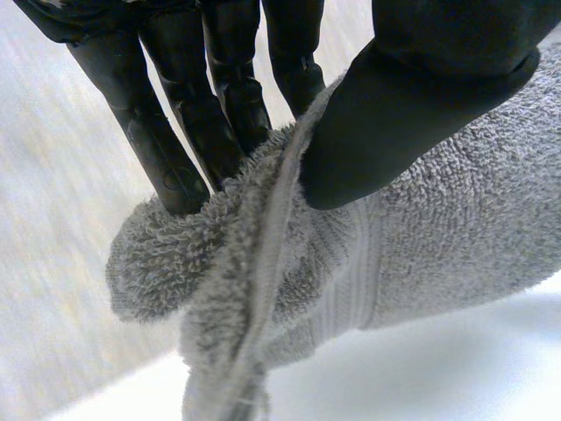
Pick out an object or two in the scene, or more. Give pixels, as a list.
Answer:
- towel (439, 246)

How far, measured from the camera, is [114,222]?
0.547 meters

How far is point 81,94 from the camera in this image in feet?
1.729

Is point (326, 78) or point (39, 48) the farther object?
point (326, 78)

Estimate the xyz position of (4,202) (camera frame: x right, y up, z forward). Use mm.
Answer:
(-401, 16, 495)

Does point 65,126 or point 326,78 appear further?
point 326,78

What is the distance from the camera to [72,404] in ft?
1.738

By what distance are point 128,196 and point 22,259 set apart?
17.3cm

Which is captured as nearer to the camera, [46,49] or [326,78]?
[46,49]

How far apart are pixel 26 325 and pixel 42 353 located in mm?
49

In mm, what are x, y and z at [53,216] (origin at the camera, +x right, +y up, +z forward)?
(-345, -4, 516)

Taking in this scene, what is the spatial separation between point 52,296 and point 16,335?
0.070 meters

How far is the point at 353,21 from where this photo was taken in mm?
699

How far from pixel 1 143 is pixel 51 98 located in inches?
3.72

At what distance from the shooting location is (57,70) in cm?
51.5

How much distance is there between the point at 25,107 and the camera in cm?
50.2

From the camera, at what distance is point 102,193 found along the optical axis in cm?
54.0

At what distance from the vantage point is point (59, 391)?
0.523m
